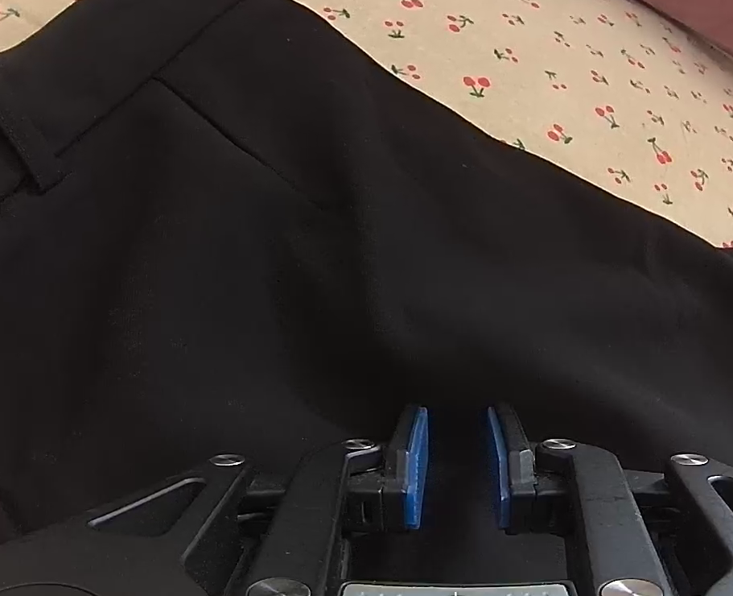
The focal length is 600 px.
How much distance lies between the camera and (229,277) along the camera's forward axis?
0.498 ft

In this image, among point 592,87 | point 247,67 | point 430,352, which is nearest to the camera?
point 430,352

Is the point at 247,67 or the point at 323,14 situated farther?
the point at 323,14

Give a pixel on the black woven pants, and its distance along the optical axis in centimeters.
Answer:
[313, 280], 15.8 centimeters

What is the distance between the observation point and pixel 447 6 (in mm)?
294

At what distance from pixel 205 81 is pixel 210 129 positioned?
1.9 cm

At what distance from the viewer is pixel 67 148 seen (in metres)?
0.151

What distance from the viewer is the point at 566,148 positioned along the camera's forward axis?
266 millimetres

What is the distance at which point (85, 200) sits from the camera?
145mm

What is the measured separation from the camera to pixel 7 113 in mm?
143

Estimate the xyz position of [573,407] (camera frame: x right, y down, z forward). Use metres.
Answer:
(0.059, 0.032, 0.165)

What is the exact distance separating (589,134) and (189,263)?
0.699 feet

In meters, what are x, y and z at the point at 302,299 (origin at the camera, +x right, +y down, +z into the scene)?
(-0.017, 0.000, 0.156)

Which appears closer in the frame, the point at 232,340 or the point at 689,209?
the point at 232,340

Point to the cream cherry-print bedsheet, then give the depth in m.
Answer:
(538,39), 0.306 m

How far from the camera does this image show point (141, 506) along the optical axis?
0.084 m

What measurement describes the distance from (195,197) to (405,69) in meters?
0.140

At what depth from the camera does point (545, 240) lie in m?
0.194

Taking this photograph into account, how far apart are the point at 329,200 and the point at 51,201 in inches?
3.17
